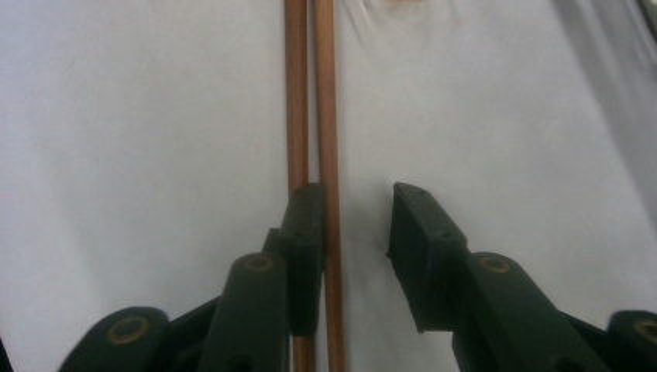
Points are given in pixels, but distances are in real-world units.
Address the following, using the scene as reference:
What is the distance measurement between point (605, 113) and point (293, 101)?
10.6 cm

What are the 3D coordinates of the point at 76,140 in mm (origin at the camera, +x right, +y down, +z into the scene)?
(-87, -16, 116)

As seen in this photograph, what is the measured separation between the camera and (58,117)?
0.12 metres

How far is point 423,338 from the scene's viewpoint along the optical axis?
0.374ft

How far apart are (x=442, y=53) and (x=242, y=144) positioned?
0.07m

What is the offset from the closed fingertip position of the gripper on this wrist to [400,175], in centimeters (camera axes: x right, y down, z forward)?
(1.6, -1.0, 0.2)

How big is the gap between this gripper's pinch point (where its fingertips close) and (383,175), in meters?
0.01

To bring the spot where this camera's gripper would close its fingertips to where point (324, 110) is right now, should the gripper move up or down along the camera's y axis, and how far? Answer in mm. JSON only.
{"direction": "up", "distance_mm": 32}

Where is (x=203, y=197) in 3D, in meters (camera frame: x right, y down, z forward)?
(-0.043, 0.004, 0.115)

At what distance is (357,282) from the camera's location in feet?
0.38

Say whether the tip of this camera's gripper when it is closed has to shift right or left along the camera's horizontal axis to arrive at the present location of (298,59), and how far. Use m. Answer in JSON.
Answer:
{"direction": "left", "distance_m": 0.019}

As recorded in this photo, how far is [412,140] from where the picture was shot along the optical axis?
0.11 m

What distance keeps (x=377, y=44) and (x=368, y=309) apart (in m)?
0.09

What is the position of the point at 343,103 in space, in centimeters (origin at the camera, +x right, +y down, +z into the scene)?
(0.5, -2.8, 11.5)

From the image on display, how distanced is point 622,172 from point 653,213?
0.02 metres

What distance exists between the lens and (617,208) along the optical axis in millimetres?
113

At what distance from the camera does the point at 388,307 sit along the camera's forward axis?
0.375ft

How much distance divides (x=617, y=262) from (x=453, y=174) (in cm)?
6.3

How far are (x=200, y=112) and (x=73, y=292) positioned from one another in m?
0.08

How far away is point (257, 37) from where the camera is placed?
0.12 meters

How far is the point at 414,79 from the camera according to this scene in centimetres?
11.5

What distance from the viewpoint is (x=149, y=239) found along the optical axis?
4.54 inches
